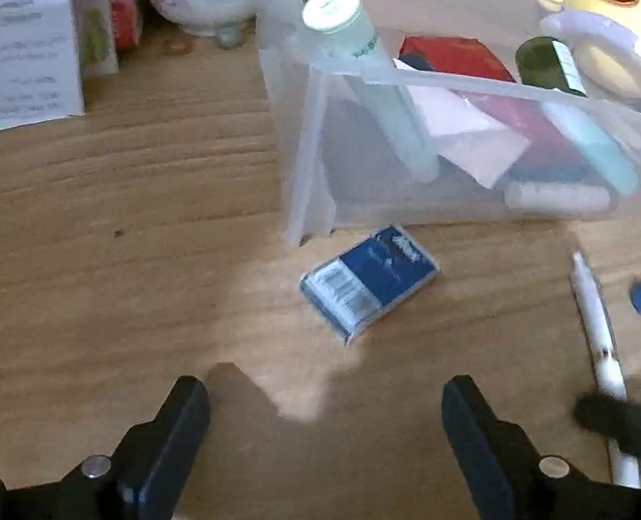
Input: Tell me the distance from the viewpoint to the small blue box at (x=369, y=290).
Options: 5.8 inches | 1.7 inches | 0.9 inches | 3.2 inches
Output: 5.8 inches
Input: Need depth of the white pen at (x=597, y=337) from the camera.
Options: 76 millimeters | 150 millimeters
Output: 150 millimeters
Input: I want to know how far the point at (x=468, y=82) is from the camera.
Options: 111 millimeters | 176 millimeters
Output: 111 millimeters
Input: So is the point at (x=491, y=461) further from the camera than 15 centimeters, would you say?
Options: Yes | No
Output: No
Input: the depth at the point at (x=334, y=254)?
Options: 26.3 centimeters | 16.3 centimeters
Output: 16.3 centimeters
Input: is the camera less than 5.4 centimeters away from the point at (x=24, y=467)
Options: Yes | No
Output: No
